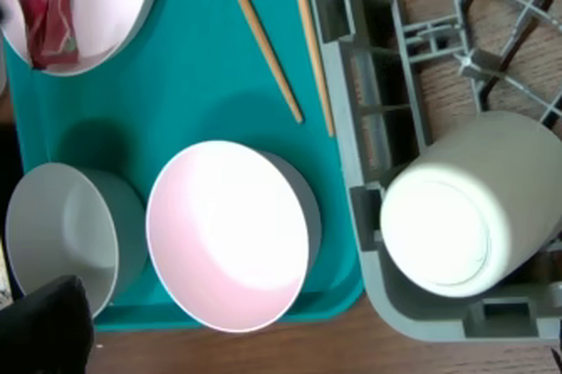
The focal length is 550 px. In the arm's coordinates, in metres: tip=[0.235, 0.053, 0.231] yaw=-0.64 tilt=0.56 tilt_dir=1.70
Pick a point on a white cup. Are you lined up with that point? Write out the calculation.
White cup: at (483, 197)
Spot straight below the gripper: (455, 189)
Gap right in the picture: about 0.010 m
Gap up in the picture: about -0.002 m
Picture right, in the arm's axes = (cos(yaw), sin(yaw)) = (cos(-0.64), sin(-0.64)) = (0.802, -0.597)
Picture up, in the arm's axes = (-sin(yaw), cos(yaw)) = (0.597, 0.802)
Move = gap right * picture right + gap up * picture up = 0.010 * (0.802, -0.597) + (-0.002) * (0.597, 0.802) = (0.007, -0.008) m
New position = tip + move = (0.235, 0.053) + (0.007, -0.008) = (0.242, 0.045) m
Distance to move = sqrt(0.007^2 + (-0.008)^2) = 0.011 m
Lined up (within 0.02 m)? 0.011 < 0.02, so yes
